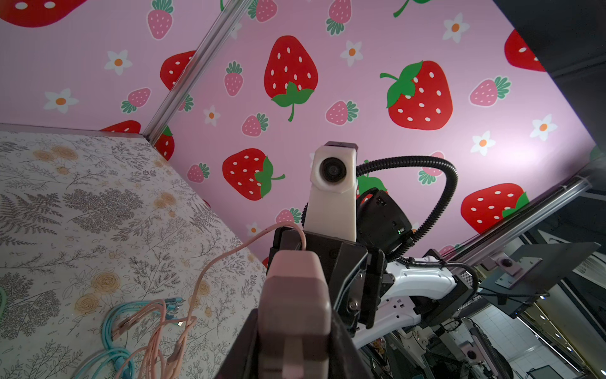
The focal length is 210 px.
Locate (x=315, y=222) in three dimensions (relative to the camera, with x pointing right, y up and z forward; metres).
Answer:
(0.016, -0.020, 0.175)

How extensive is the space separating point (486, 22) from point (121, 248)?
0.97 metres

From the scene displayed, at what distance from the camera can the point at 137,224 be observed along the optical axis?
46.8 cm

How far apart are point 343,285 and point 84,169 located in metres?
0.60

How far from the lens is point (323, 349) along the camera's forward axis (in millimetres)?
76

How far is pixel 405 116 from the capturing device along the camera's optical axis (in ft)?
1.99

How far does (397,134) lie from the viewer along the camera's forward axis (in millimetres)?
619

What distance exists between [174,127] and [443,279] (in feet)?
2.80

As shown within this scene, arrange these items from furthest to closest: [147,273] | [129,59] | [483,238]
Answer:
[483,238] → [129,59] → [147,273]

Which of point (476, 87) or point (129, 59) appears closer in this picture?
point (129, 59)

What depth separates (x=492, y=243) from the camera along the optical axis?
24.16 inches

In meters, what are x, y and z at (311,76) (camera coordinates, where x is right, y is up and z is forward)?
(0.047, 0.334, 0.629)

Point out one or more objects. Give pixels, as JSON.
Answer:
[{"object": "pink cable", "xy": [218, 258]}]

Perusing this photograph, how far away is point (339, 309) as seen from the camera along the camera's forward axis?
0.14 metres

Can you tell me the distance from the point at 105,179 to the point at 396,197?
2.524 ft

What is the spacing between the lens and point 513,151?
0.58m

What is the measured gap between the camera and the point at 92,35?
0.42 metres

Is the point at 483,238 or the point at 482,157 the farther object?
the point at 483,238
